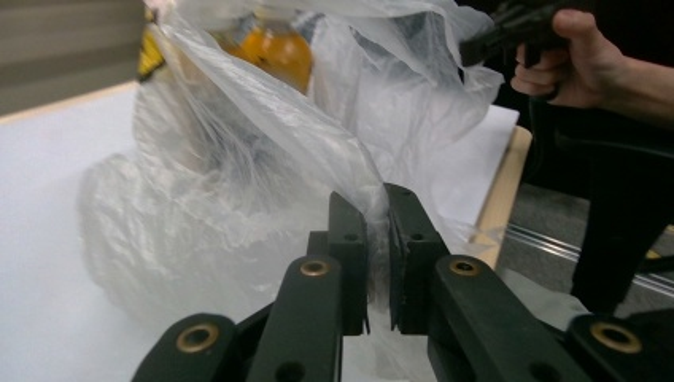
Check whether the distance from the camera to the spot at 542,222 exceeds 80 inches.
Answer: Nope.
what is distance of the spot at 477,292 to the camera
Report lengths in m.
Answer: Around 0.063 metres.
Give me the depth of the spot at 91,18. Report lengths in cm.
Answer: Around 142.6 centimetres.
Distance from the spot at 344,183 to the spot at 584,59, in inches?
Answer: Around 13.3 inches.
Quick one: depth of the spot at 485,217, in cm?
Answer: Around 33.9 centimetres.
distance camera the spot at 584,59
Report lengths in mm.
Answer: Around 323 millimetres.
